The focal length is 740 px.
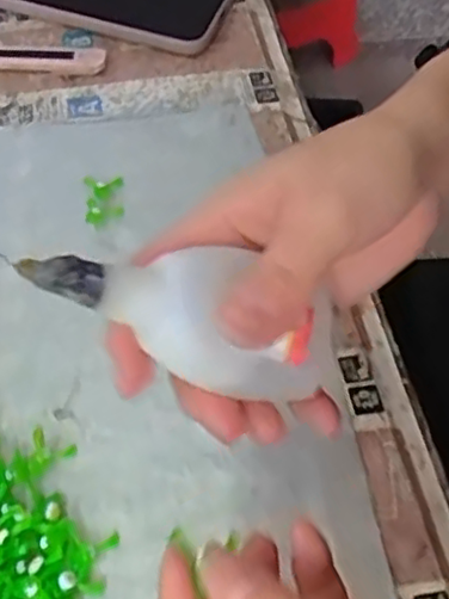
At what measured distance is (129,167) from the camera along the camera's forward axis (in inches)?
15.41

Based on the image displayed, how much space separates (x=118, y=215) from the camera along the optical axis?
37.2cm

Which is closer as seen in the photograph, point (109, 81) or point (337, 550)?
point (337, 550)

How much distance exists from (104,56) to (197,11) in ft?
0.22

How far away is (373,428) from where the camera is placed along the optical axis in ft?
1.04

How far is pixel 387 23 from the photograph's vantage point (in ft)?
5.87

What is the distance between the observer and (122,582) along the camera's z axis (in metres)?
0.28

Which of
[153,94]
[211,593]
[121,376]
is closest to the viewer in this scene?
[211,593]

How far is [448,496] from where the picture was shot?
0.31 metres

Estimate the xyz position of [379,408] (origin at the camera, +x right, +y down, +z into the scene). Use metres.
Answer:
(0.064, 0.045, 0.324)

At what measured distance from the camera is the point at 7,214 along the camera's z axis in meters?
0.37

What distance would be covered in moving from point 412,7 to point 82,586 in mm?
1813

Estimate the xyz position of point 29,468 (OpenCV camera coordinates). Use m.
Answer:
(-0.078, 0.066, 0.298)

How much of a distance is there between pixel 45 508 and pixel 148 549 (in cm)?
4.2

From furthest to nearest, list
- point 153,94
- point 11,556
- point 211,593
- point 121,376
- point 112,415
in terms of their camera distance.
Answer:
1. point 153,94
2. point 112,415
3. point 11,556
4. point 121,376
5. point 211,593

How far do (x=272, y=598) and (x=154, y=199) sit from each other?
229mm

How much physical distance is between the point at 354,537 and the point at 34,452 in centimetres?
12.9

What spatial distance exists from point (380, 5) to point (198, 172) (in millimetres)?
1647

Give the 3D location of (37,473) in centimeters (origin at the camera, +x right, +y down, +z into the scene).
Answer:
(-7.4, 6.8, 29.8)

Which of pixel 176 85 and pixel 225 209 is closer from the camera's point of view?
pixel 225 209

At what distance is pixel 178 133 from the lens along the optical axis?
1.322 ft

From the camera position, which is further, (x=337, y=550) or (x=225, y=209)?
(x=337, y=550)

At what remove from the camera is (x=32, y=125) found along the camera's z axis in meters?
0.41
